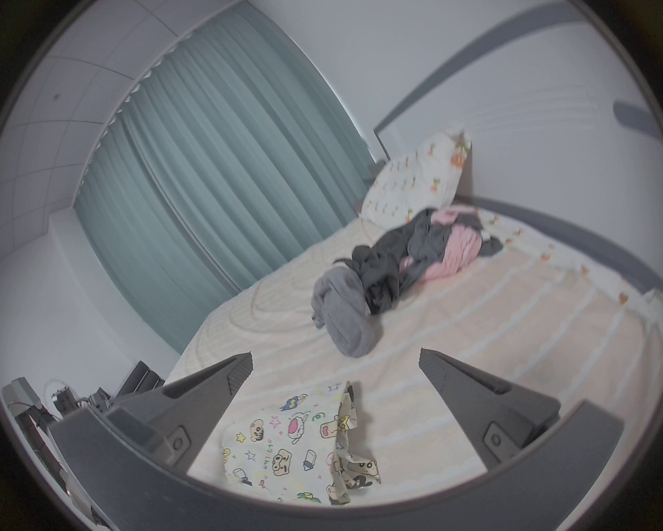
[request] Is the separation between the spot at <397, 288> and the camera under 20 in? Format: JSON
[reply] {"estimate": true}
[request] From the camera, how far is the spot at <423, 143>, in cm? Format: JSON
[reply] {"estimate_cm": 53}
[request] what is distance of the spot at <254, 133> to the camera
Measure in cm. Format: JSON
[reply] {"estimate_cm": 114}
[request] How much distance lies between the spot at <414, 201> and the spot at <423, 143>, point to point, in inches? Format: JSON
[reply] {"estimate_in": 10}
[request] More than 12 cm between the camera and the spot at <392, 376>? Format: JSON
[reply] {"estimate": true}
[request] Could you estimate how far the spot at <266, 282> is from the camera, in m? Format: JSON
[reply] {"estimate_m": 1.20}
